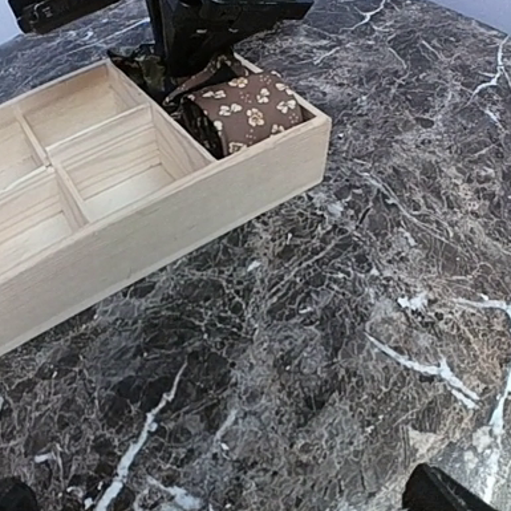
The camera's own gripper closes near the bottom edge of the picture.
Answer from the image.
How deep is the wooden box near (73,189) relative to the fingertips, in the gripper's pointing direction? Give it in cm. Answer in JSON.
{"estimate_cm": 18}
how far to strafe and how far to raise or lower to aim at the wooden box
Give it in cm. Answer in JSON. Use signs: + is left and down.
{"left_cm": 8, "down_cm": -2}
